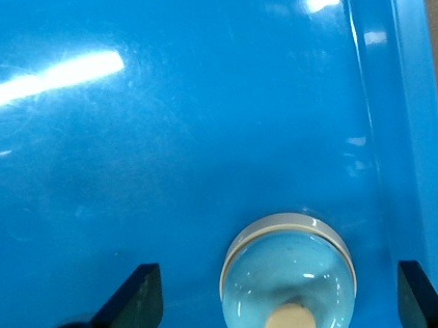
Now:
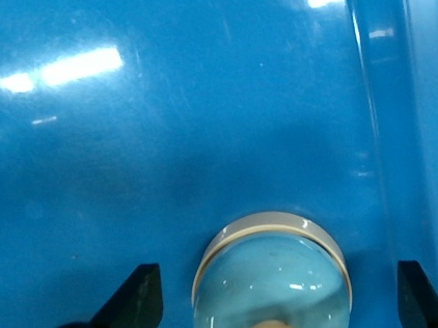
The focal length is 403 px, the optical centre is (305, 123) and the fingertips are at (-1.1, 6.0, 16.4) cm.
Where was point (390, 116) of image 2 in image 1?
[385, 121]
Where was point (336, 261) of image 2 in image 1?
[342, 254]
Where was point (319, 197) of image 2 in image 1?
[324, 197]
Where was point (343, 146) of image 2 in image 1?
[343, 146]
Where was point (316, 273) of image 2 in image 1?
[325, 264]
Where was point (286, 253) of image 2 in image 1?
[300, 248]
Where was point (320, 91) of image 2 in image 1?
[320, 94]
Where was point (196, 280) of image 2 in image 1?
[224, 272]
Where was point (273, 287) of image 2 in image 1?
[290, 276]
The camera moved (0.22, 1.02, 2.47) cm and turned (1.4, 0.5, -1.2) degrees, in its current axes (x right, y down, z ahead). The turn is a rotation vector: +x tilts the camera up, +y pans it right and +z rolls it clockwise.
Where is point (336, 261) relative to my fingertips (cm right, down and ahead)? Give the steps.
Same point in image 1: (342, 254)
Lens distortion: small
Corrected for the turn = (342, 254) rotated by (-1.4, -0.5, 1.2) degrees = (336, 266)
Disparity in y = 266 − 261 = 5 px, too small to triangulate
Estimated depth ≈ 15.9 cm
Right of the camera = (x − centre x) × depth ÷ focal length = (336 − 305) × 15.9 ÷ 403 = 1.2 cm
Down from the camera = (y − centre y) × depth ÷ focal length = (261 − 123) × 15.9 ÷ 403 = 5.4 cm
Offset = (right, down, depth) − fingertips = (1.2, 5.4, 15.9) − (-1.1, 6.0, 16.4) = (2.3, -0.6, -0.5) cm
Between the fingers? maybe
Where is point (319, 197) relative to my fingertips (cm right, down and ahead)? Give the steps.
Same point in image 1: (324, 197)
Lens distortion: small, but the point shifts too little to triangulate reliably
Estimated depth ≈ 16.7 cm
Right of the camera = (x − centre x) × depth ÷ focal length = (319 − 305) × 16.7 ÷ 403 = 0.6 cm
Down from the camera = (y − centre y) × depth ÷ focal length = (197 − 123) × 16.7 ÷ 403 = 3.1 cm
Offset = (right, down, depth) − fingertips = (0.6, 3.1, 16.7) − (-1.1, 6.0, 16.4) = (1.7, -2.9, 0.3) cm
Between the fingers? no
